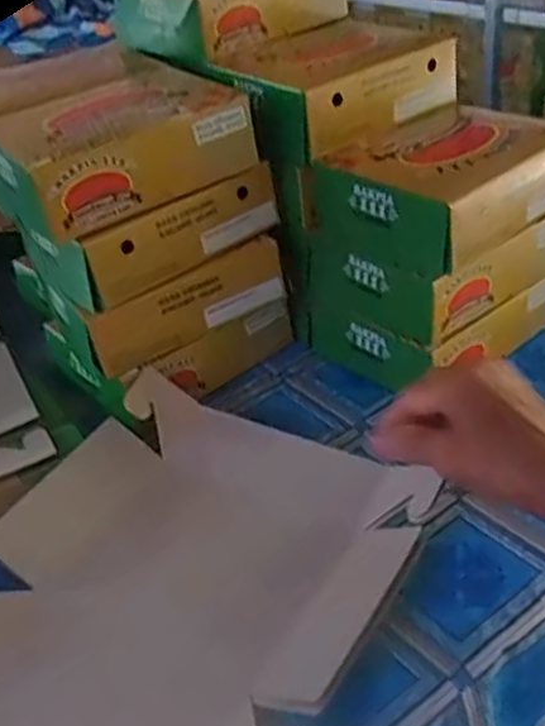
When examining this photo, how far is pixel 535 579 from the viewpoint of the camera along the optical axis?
0.434m

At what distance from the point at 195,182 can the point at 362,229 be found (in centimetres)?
12.0

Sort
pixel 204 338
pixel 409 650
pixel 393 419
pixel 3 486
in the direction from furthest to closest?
1. pixel 204 338
2. pixel 3 486
3. pixel 393 419
4. pixel 409 650

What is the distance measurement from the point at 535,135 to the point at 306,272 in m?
0.195

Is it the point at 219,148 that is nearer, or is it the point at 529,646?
the point at 529,646

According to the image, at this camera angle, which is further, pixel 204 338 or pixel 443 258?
pixel 204 338

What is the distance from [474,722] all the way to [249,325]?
1.080ft

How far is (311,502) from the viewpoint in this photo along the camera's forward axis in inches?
21.57

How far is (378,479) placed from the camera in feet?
1.778

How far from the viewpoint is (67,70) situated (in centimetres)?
66.9

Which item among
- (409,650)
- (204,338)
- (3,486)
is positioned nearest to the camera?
(409,650)

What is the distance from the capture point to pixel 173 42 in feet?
2.079

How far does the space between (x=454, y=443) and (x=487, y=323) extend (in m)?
0.186

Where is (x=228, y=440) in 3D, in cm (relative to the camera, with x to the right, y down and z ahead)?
(-3.1, 5.5, 56.0)

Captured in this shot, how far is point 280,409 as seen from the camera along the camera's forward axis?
591 millimetres

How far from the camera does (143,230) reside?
53.3 centimetres

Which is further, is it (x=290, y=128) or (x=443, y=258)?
(x=290, y=128)

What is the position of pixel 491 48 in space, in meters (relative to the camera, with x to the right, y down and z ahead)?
(0.317, -0.455, 1.127)

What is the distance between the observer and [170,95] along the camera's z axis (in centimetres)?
55.2

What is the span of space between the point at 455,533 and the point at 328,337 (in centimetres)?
20.9

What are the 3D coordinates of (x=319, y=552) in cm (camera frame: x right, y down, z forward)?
(3.2, 13.1, 53.9)

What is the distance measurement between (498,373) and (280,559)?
0.218m

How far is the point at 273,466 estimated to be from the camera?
0.555m
